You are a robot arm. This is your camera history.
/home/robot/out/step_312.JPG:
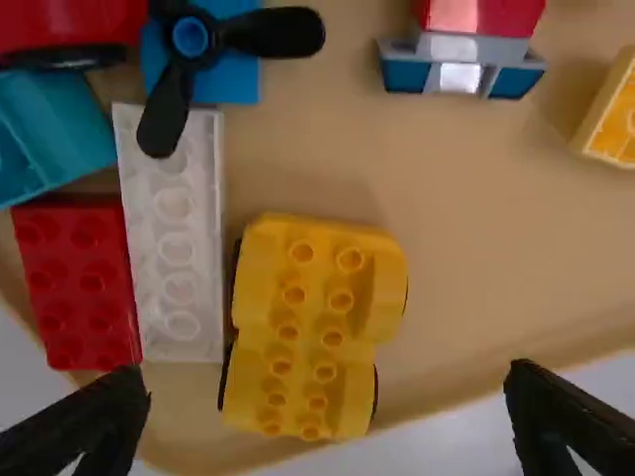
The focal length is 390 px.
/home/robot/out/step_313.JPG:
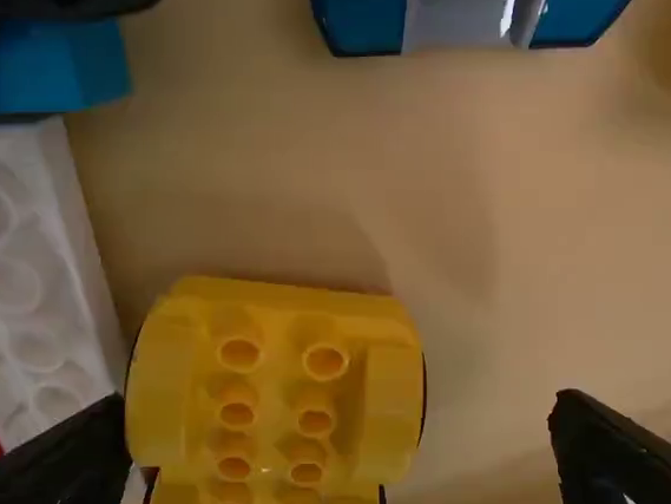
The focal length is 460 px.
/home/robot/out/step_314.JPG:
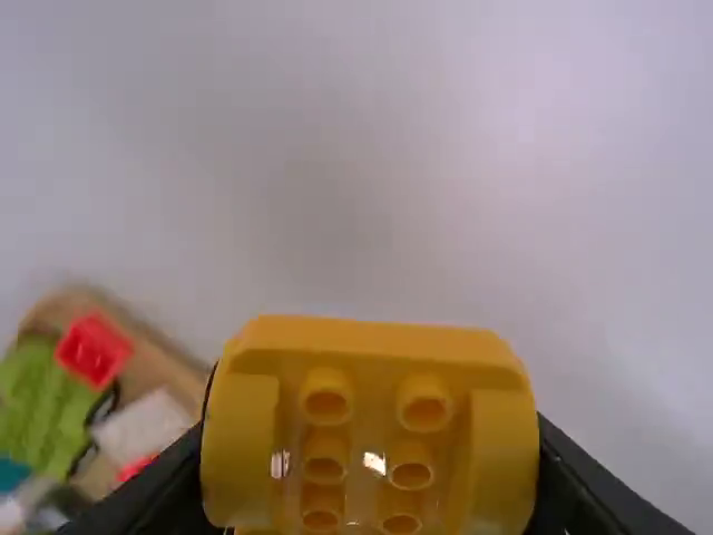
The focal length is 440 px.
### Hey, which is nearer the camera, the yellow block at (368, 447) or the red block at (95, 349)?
The yellow block

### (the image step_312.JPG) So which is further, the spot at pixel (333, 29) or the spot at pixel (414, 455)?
The spot at pixel (414, 455)

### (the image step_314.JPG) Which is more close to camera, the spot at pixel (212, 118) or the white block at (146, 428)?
The spot at pixel (212, 118)

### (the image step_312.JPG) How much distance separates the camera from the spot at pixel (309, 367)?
15.0 cm

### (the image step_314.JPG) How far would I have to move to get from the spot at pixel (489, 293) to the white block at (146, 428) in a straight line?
22.2 cm

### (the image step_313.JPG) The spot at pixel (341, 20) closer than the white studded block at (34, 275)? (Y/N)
Y

